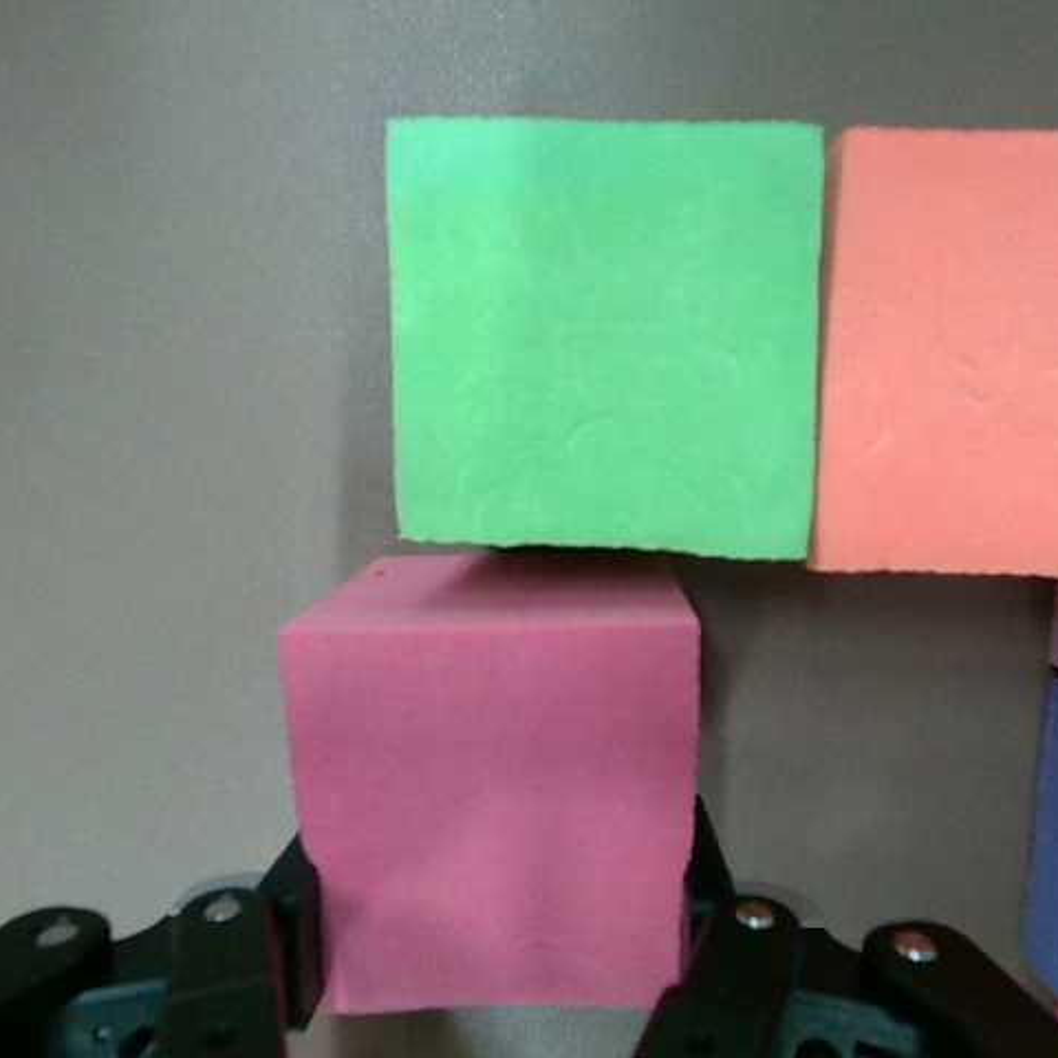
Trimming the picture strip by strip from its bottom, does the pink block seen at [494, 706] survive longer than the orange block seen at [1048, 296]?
no
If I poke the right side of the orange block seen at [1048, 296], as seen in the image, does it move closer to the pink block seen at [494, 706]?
yes
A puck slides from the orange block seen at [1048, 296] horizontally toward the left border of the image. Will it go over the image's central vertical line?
yes
